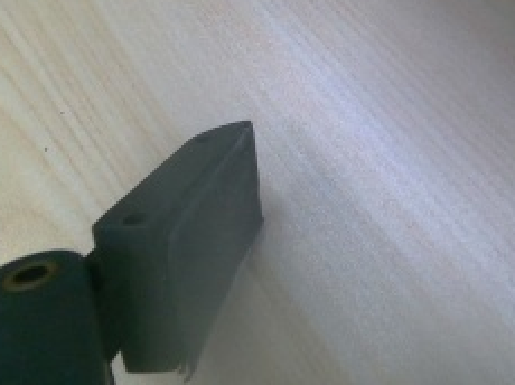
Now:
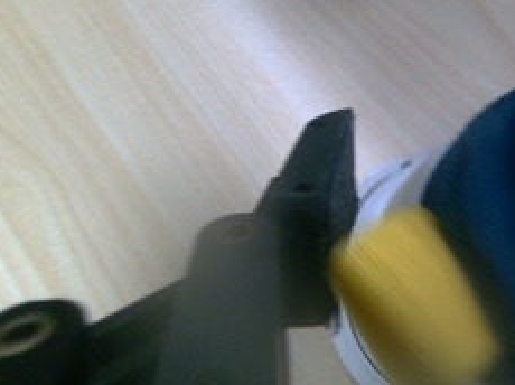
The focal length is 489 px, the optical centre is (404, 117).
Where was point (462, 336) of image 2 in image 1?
out of view
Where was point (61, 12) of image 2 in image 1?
[211, 87]
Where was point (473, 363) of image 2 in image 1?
out of view
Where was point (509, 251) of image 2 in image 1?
moved
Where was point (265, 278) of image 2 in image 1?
on the gripper
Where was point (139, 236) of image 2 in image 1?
out of view
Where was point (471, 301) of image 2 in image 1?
out of view
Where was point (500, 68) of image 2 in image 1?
out of view
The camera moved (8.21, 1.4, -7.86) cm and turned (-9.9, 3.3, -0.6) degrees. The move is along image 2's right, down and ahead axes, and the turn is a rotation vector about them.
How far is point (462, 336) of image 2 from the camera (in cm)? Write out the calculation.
Same point in image 1: out of view, so can't triangulate
Depth by eye ≈ 7.7 cm
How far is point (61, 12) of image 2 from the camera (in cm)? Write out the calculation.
Same point in image 1: (211, 87)
Lens distortion: small
Corrected for the turn = (211, 87) rotated by (9.9, -3.3, 0.6) degrees = (173, -4)
Disparity in x = 173 − 61 = 112 px
Pixels from centre = 173 − 404 = -231 px
Depth = (focal length × move right − pixels from centre × move ahead) / disparity = (489 × 8.21 − (-231) × (-7.86)) / 112 = (4014.69 − 1815.66) / 112 = 2199.03 / 112 = 19.6 cm
